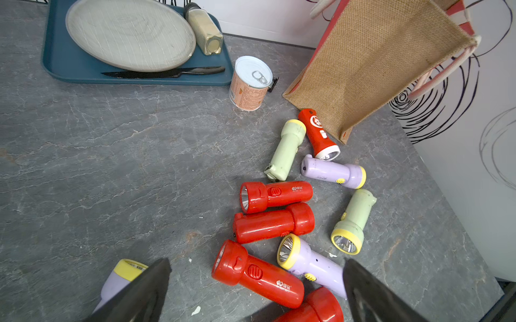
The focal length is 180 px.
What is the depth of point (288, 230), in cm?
26.6
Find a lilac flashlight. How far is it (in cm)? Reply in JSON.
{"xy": [348, 175], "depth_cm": 34.5}
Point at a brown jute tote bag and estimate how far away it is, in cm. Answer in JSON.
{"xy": [386, 40], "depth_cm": 29.7}
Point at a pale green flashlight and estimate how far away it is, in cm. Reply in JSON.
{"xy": [294, 129], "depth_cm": 34.1}
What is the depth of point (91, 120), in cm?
27.1
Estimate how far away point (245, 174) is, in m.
0.317
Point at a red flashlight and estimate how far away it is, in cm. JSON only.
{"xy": [260, 196], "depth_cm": 26.2}
